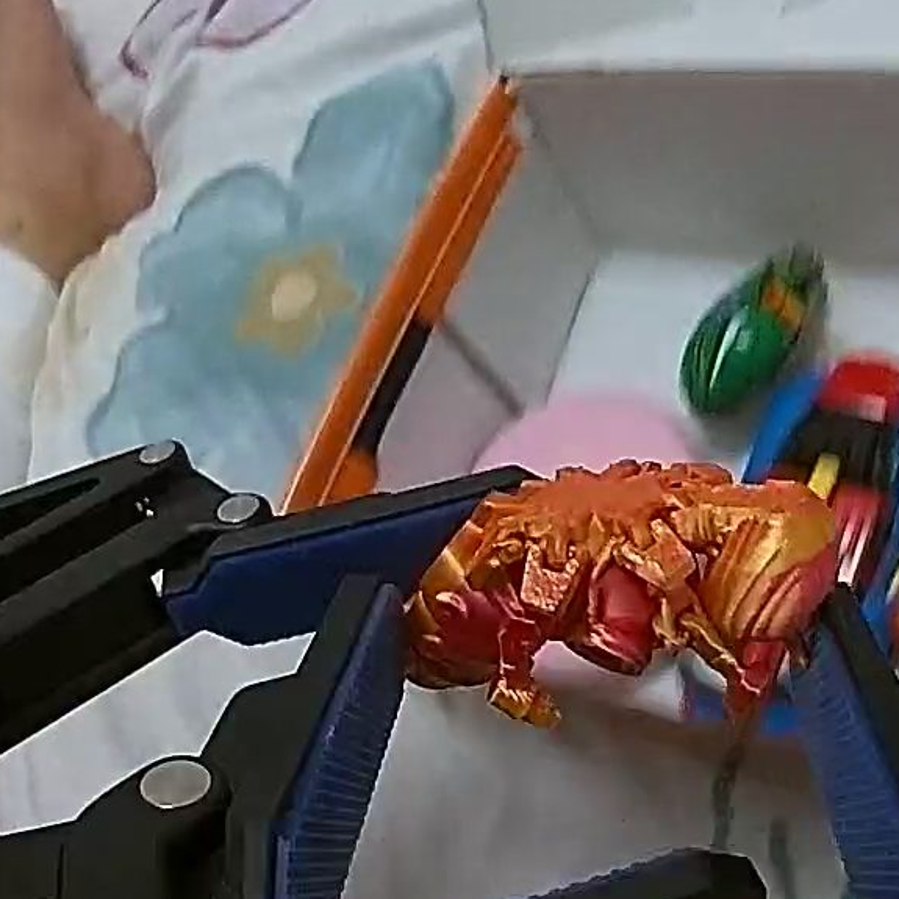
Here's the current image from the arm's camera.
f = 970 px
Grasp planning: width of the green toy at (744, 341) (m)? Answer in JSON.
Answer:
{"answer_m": 0.029}
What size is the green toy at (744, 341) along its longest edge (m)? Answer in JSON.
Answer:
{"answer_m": 0.059}
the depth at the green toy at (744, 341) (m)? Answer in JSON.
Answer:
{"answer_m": 0.276}
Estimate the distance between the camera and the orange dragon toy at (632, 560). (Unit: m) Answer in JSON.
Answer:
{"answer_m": 0.117}
